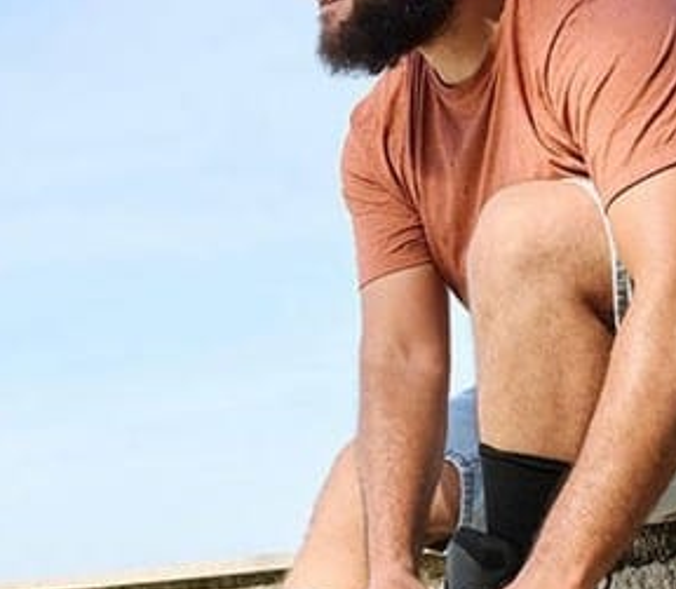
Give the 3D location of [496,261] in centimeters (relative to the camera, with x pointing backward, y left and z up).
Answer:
(-264, -20, 4)

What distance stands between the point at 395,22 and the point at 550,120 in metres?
0.28

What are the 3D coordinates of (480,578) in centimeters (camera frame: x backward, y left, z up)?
(-272, -18, -37)

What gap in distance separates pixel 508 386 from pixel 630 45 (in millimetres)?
463

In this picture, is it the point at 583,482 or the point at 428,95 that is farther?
the point at 428,95

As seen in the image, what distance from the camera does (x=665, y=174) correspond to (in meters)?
2.56

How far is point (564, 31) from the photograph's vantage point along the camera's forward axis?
283 cm

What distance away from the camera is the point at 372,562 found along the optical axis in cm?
294

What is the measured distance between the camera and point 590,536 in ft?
8.04

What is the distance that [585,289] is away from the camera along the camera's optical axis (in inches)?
103

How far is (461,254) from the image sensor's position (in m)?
3.17

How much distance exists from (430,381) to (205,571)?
9.17 feet

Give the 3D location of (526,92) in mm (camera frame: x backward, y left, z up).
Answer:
(-2919, -261, 278)

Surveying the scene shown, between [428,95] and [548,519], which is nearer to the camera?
[548,519]

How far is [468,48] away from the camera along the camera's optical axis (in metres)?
3.01

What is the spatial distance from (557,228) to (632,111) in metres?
0.17

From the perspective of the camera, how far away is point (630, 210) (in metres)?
2.57

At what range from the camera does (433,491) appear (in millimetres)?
3048

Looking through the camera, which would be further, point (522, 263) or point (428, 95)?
point (428, 95)

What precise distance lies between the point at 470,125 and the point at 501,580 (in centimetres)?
70

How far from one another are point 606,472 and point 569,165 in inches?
20.4
